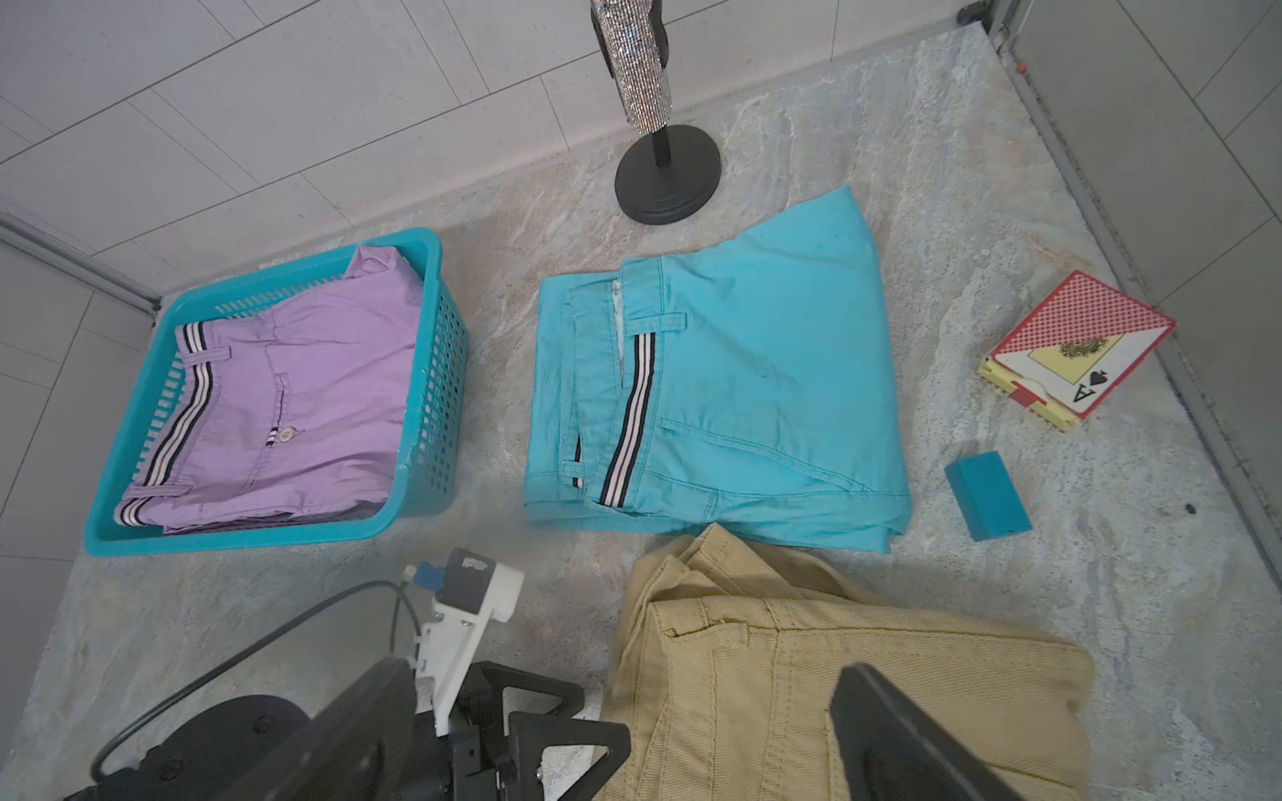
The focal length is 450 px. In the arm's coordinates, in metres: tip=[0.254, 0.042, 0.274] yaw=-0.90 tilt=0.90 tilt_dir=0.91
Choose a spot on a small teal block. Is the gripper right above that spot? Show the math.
Small teal block: at (989, 495)
Spot straight below the gripper: (733, 631)
Error right in the picture ≈ 0.174 m
Error up in the picture ≈ 0.079 m
Picture right, in the arm's axes = (cos(yaw), sin(yaw)) = (cos(-0.90), sin(-0.90)) = (0.622, -0.783)
Picture up, in the arm's axes = (-sin(yaw), cos(yaw)) = (0.783, 0.622)
Move = error right × picture right + error up × picture up = 0.174 × (0.622, -0.783) + 0.079 × (0.783, 0.622) = (0.170, -0.087) m
Goal = tip + move = (0.254, 0.042) + (0.170, -0.087) = (0.424, -0.045) m
Distance to move = √(0.170² + (-0.087)²) = 0.191 m
Lined up (within 0.02 m)? 0.191 ≥ 0.02, so no
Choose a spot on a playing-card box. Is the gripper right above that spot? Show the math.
Playing-card box: at (1080, 348)
Spot straight below the gripper: (733, 631)
Error right in the picture ≈ 0.256 m
Error up in the picture ≈ 0.173 m
Picture right, in the arm's axes = (cos(yaw), sin(yaw)) = (cos(-0.90), sin(-0.90)) = (0.622, -0.783)
Picture up, in the arm's axes = (-sin(yaw), cos(yaw)) = (0.783, 0.622)
Move = error right × picture right + error up × picture up = 0.256 × (0.622, -0.783) + 0.173 × (0.783, 0.622) = (0.295, -0.093) m
Goal = tip + move = (0.254, 0.042) + (0.295, -0.093) = (0.549, -0.051) m
Distance to move = √(0.295² + (-0.093)²) = 0.309 m
Lined up (within 0.02 m)? 0.309 ≥ 0.02, so no
